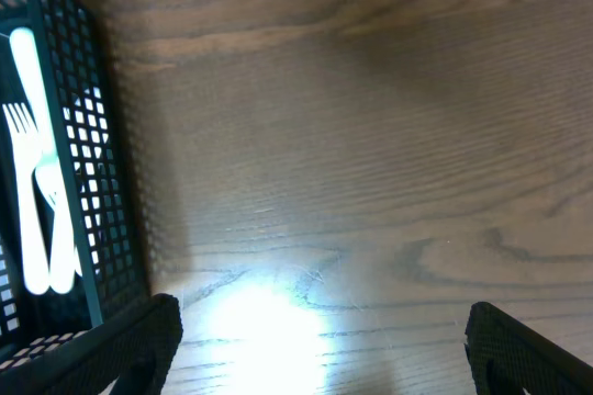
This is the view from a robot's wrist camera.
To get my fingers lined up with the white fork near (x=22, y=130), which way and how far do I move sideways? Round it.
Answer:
left 25 cm
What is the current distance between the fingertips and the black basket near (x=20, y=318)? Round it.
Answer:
33 cm
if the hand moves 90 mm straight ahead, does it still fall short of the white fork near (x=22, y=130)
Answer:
yes
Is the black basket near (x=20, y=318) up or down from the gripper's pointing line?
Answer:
down
